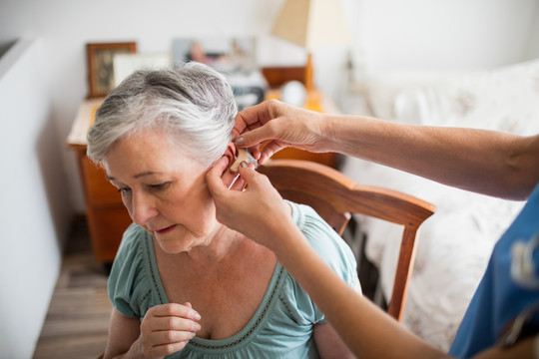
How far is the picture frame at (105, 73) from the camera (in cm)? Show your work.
Endpoints: (104, 42), (104, 96)
Actual size ≈ 30.0 cm
Apparent size = 96 − 42 = 54 px
Focal length ≈ 430 px
Depth = focal length × actual size / apparent size = 430 × 30.0 / 54 = 238.9 cm
